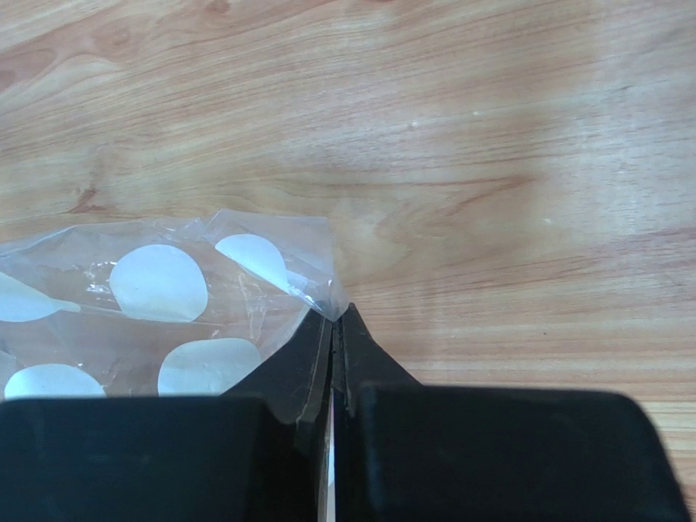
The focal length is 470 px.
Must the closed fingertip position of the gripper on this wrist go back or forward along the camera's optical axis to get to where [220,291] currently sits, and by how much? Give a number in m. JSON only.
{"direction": "forward", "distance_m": 0.021}

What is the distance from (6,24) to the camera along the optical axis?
18.9cm

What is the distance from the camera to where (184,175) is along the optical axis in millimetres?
188

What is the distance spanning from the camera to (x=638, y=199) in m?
0.138

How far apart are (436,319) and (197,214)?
105mm

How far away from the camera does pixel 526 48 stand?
133mm

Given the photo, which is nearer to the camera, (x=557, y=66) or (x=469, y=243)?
(x=557, y=66)

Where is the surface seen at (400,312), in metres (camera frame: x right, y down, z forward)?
(0.020, 0.020, 0.178)

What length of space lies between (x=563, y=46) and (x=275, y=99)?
0.091m

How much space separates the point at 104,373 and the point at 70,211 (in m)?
0.084

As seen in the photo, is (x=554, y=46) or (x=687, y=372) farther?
(x=687, y=372)

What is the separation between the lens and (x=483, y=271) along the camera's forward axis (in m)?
0.162

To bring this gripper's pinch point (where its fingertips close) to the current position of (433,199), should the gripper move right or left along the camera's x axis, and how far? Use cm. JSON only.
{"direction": "right", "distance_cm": 3.5}

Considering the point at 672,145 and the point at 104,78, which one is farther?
the point at 104,78

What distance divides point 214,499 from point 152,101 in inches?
7.15

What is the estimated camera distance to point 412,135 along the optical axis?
0.499 feet

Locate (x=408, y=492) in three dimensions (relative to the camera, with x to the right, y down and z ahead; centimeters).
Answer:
(0.4, 1.5, 3.0)

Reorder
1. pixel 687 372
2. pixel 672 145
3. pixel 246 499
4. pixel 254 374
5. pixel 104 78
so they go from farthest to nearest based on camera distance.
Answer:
pixel 104 78 → pixel 687 372 → pixel 672 145 → pixel 254 374 → pixel 246 499

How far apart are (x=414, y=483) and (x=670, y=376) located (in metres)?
0.161

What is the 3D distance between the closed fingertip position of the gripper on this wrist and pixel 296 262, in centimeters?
2.0

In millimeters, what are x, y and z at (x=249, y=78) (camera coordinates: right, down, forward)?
(-35, -64, 163)

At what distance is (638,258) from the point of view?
0.144 meters

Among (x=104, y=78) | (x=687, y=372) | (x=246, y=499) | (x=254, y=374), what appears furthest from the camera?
(x=104, y=78)

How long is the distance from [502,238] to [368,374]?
8.6cm

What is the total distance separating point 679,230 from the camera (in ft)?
0.451

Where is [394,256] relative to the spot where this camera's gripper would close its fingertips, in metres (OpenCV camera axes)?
(0.022, -0.018, 0.021)

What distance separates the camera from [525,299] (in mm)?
160
